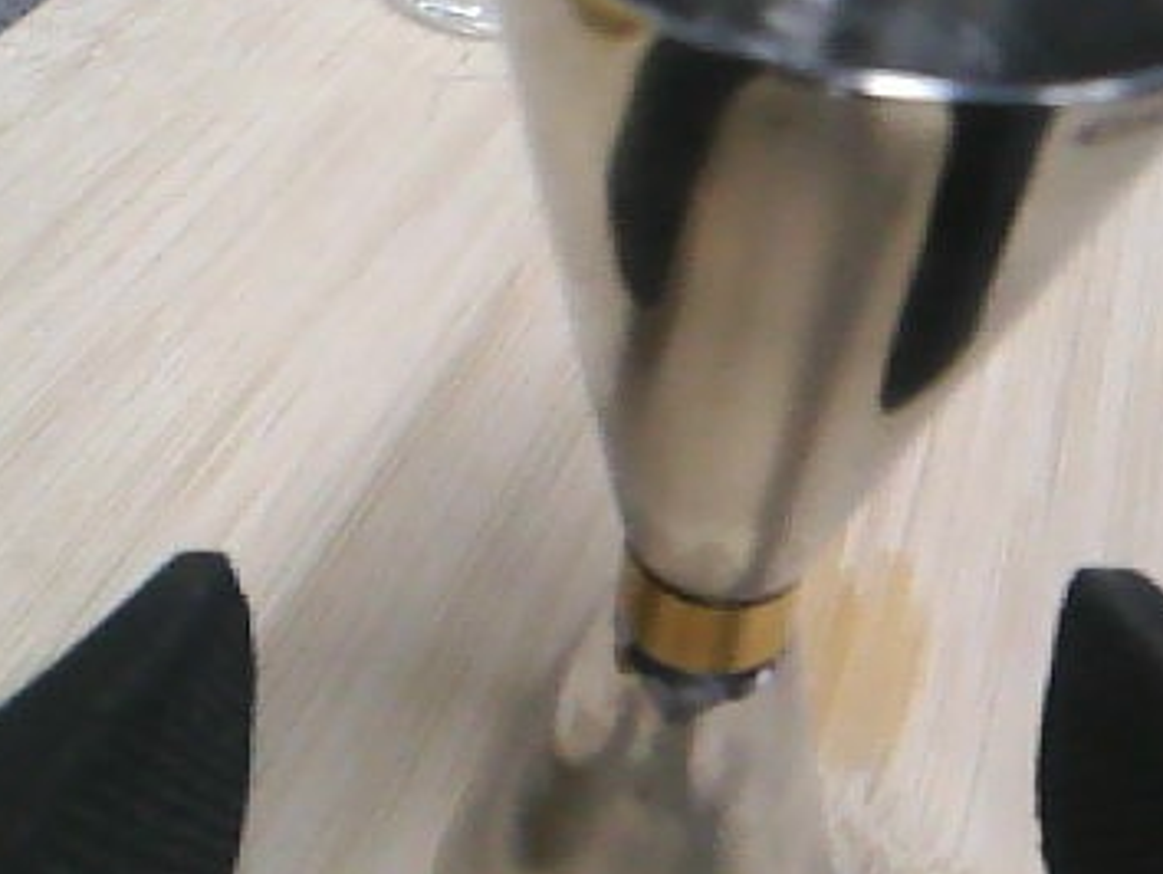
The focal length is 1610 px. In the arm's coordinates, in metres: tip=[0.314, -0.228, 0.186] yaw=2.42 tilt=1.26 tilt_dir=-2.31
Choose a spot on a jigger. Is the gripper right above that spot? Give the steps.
Jigger: at (806, 346)
Spot straight below the gripper: (656, 673)
Gap right in the picture ≈ 0.005 m
Gap up in the picture ≈ -0.002 m
Picture right, in the arm's axes = (cos(yaw), sin(yaw)) = (cos(2.42), sin(2.42)) = (-0.751, 0.661)
Picture up, in the arm's axes = (-sin(yaw), cos(yaw)) = (-0.661, -0.751)
Move = gap right * picture right + gap up * picture up = 0.005 * (-0.751, 0.661) + (-0.002) * (-0.661, -0.751) = (-0.002, 0.005) m
Goal = tip + move = (0.314, -0.228) + (-0.002, 0.005) = (0.312, -0.223) m
Length of the move = sqrt((-0.002)^2 + 0.005^2) = 0.005 m
Lined up (within 0.02 m)? 0.005 < 0.02, so yes
